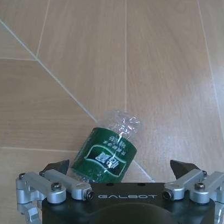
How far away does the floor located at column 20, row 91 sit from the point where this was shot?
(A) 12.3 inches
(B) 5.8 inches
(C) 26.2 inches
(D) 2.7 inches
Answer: (A) 12.3 inches
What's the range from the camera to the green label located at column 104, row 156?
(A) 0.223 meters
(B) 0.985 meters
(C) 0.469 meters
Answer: (A) 0.223 meters
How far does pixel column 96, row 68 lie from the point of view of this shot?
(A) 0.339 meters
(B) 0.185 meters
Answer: (A) 0.339 meters
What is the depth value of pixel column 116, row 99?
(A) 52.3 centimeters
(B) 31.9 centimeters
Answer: (B) 31.9 centimeters
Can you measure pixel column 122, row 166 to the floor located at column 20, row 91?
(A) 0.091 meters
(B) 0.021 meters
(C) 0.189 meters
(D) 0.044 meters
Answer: (C) 0.189 meters
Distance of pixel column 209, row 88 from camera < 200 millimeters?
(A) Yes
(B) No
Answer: (B) No
